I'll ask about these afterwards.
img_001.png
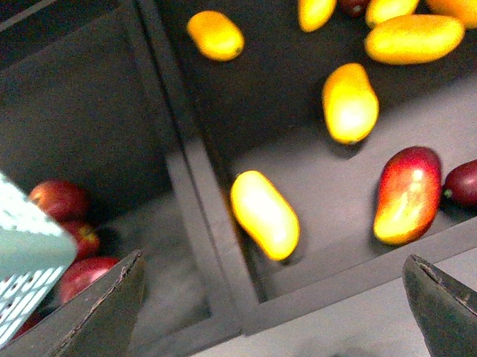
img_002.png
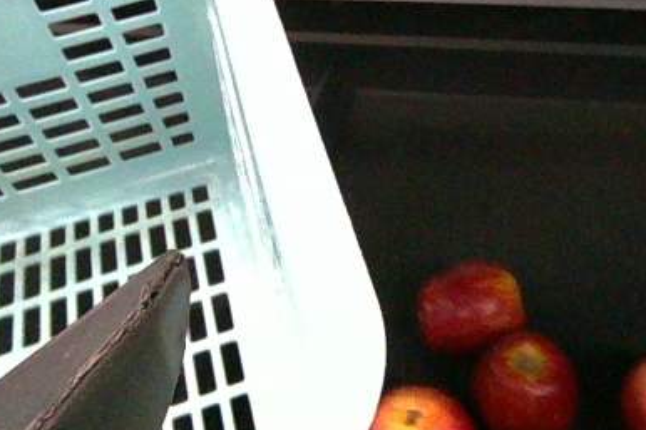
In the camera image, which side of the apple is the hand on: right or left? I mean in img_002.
Left
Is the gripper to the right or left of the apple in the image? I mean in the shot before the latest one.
Right
